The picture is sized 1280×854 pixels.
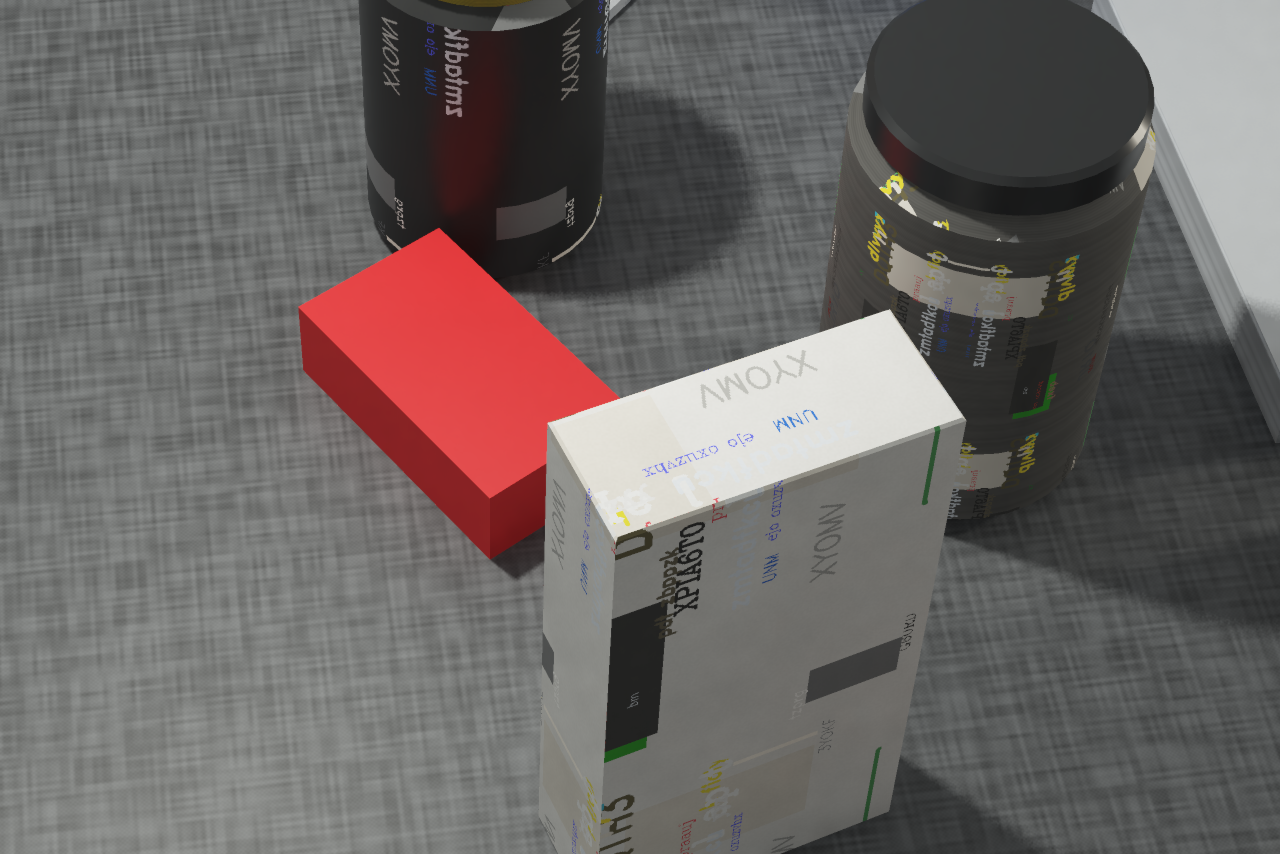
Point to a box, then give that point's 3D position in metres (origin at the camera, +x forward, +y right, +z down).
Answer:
(741, 596), at (0.704, 0.025, 0.042)

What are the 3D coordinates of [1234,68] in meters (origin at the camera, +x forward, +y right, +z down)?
(0.999, 0.207, -0.125)

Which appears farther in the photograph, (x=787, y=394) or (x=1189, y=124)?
(x=1189, y=124)

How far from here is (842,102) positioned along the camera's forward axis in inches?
39.87

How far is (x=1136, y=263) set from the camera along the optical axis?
0.968 meters

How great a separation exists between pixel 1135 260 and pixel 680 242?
0.505 feet

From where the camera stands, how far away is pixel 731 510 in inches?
26.52

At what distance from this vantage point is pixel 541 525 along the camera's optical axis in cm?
88.6

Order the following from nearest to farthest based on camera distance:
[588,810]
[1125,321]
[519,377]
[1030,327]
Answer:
1. [588,810]
2. [1030,327]
3. [519,377]
4. [1125,321]

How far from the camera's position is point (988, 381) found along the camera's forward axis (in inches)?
32.97

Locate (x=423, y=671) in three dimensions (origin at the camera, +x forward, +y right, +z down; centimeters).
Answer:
(85.1, -6.4, 7.3)

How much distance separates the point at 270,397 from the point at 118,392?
4.8 cm

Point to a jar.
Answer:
[997,221]

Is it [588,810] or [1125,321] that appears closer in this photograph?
[588,810]

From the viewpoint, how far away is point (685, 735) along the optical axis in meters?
0.742

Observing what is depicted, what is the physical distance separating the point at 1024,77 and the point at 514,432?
189mm

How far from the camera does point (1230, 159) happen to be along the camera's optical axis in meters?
0.970

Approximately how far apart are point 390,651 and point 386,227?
0.535 feet

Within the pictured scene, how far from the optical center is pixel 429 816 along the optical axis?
819mm
